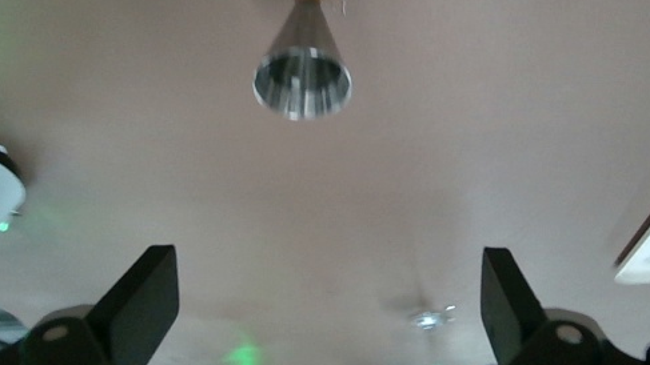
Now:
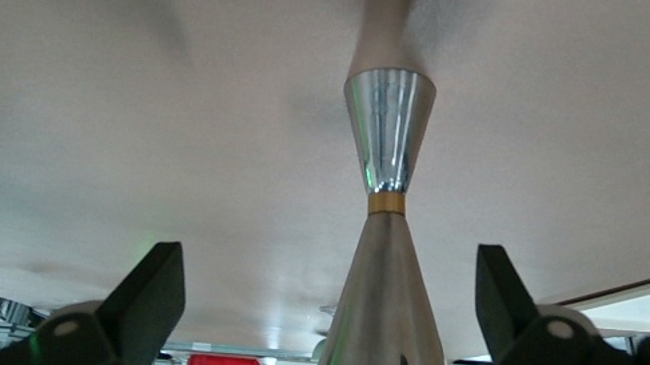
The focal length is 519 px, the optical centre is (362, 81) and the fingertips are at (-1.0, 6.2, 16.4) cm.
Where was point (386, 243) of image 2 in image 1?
[300, 10]
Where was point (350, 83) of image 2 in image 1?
out of view
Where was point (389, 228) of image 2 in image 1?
[305, 8]
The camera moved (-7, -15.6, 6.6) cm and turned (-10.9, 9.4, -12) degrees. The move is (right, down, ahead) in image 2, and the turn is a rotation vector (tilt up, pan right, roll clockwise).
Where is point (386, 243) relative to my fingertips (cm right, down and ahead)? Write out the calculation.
Match in image 1: (300, 10)
Lens distortion: small
Corrected for the turn = (300, 10) rotated by (10.9, -9.4, 12) degrees = (235, -120)
Shift in y = -120 - 243 = -363 px
Pixels from centre = -120 - 81 = -201 px
Depth = (focal length * move down - pixels from centre * move ahead) / shift = (519 * (-15.6) - (-201) * 6.6) / (-363) = (-8096.4 - (-1326.6)) / (-363) = -6769.8 / (-363) = 18.6 cm
Right of the camera = (x - centre x) * depth / focal length = (386 - 362) * 18.6 / 519 = 0.9 cm
Down from the camera = (y - centre y) * depth / focal length = (243 - 81) * 18.6 / 519 = 5.8 cm
Offset = (right, down, depth) - fingertips = (0.9, 5.8, 18.6) - (-1.0, 6.2, 16.4) = (1.9, -0.4, 2.2) cm
Is that point where the fingertips would close? no
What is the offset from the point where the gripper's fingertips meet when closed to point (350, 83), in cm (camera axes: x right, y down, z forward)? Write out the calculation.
Match in image 1: out of view, so can't triangulate
Depth by eye ~ 22.0 cm
Right of the camera = (x - centre x) * depth / focal length = (350 - 362) * 22.0 / 519 = -0.5 cm
Down from the camera = (y - centre y) * depth / focal length = (83 - 81) * 22.0 / 519 = 0.1 cm
Offset = (right, down, depth) - fingertips = (-0.5, 0.1, 22.0) - (-1.0, 6.2, 16.4) = (0.5, -6.1, 5.6) cm
Is that point where the fingertips would close? no
